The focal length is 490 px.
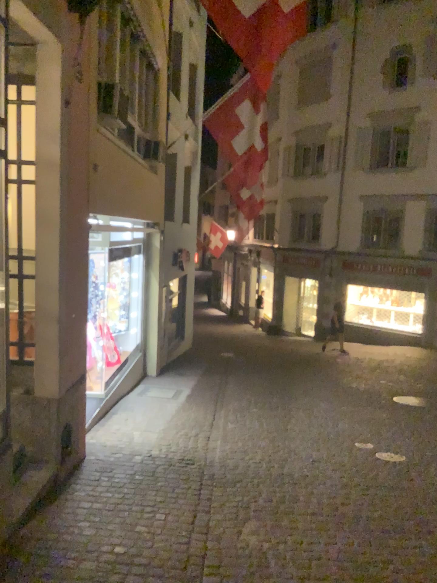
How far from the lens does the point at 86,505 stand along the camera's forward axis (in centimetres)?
362

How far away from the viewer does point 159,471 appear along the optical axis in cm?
438

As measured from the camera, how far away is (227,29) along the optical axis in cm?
400

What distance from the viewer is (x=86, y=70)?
162 inches

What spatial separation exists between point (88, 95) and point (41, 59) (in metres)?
0.59

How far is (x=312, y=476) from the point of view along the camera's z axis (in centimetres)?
439

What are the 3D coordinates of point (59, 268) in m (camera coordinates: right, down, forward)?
(-1.28, -0.13, 3.94)

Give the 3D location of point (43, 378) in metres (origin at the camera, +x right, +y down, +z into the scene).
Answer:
(-1.39, 0.74, 3.90)

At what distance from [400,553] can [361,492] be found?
36.5 inches

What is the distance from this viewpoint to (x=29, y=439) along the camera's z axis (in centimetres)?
367

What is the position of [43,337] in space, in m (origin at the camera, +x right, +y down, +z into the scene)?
(-1.38, 0.41, 3.86)

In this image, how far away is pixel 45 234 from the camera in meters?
3.82

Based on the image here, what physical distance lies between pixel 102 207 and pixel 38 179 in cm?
114

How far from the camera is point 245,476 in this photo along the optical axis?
4363 millimetres

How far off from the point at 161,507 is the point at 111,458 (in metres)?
1.11

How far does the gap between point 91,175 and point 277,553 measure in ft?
11.3

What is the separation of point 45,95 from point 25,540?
312 cm

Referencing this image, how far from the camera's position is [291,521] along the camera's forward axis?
11.7 ft
